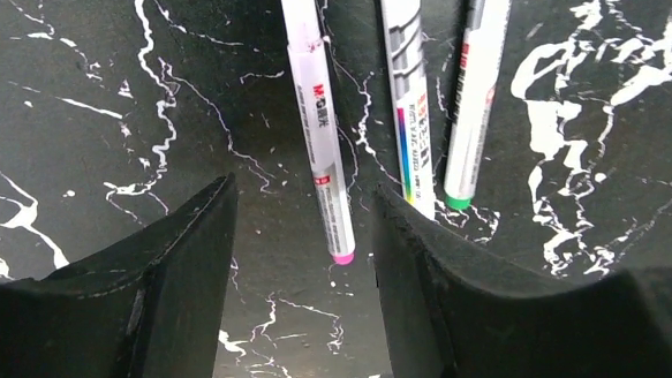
### Hooking the green-ended pen at column 482, row 31 and towing it leftward across the picture would take it which way, toward the centre or away from the centre?
toward the centre

### To centre the green-ended pen at column 482, row 31 by trimming the frame, which side should I trim, left or right?
left

